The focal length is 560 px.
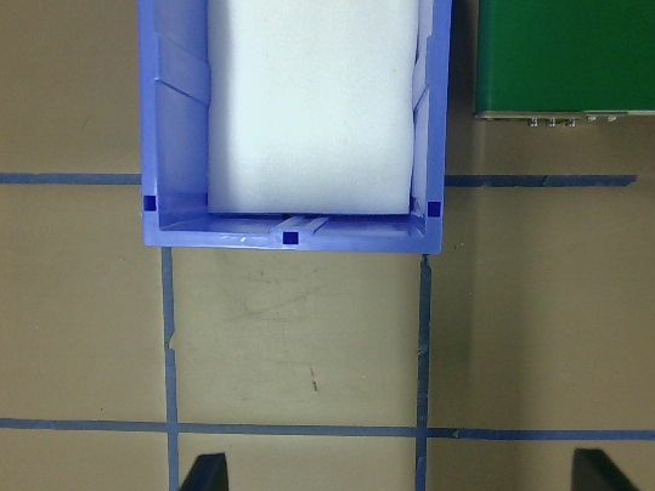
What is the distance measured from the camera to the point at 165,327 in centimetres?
61.5

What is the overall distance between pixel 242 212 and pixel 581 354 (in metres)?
0.378

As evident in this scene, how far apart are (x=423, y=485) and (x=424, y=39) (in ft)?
1.507

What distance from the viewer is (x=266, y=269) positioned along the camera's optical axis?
595mm

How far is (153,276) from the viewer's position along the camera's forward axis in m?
0.608

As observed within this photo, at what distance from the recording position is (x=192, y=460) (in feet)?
2.075

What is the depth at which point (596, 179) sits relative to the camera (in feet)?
1.803

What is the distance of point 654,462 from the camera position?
22.86 inches

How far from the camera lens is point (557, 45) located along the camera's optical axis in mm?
448

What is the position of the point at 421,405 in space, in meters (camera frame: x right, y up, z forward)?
(0.101, -0.173, 0.598)

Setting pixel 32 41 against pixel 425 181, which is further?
pixel 32 41

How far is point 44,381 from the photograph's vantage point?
2.090 ft

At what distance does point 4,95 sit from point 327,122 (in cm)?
34.1

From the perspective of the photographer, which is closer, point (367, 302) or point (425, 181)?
point (425, 181)

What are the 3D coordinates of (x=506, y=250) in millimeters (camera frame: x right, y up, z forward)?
(183, -6, 568)

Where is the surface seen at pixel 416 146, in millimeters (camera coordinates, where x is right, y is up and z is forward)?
(80, 89, 507)

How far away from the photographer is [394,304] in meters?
0.587

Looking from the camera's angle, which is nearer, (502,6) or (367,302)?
(502,6)

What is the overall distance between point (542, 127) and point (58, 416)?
1.992 feet

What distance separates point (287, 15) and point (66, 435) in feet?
1.683

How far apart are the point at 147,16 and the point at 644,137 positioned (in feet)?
1.513
